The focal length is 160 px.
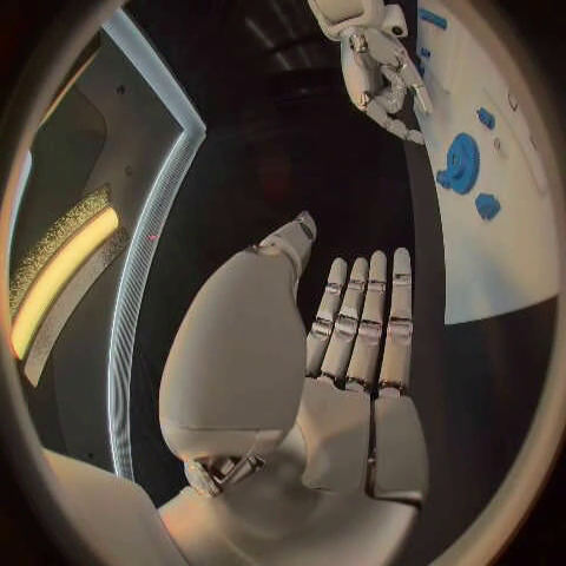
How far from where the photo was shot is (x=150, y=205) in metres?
1.110

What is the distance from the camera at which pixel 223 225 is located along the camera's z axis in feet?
3.135

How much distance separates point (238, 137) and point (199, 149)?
64.2cm

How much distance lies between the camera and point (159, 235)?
4.063 ft

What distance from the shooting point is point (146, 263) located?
45.96 inches

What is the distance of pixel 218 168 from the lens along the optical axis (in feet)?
3.741

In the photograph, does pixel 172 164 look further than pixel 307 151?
Yes

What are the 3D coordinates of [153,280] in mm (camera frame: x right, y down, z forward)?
(-1200, -25, 1170)

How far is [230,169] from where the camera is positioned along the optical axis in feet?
3.516

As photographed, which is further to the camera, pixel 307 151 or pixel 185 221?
pixel 185 221

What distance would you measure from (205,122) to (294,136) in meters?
1.364

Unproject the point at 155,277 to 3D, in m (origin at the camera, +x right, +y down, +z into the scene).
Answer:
(-1.182, -0.042, 1.168)

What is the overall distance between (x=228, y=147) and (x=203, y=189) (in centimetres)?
37.3

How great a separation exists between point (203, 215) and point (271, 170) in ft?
1.883

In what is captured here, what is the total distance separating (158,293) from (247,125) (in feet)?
4.618

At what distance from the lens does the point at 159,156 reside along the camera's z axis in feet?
3.534

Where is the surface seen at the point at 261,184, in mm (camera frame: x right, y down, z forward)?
(-149, -486, 907)

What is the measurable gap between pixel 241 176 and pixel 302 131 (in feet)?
1.597

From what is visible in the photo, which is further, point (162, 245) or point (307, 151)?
point (162, 245)

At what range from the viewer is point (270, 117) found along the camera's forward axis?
1.058 metres

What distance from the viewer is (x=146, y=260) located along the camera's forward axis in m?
1.165
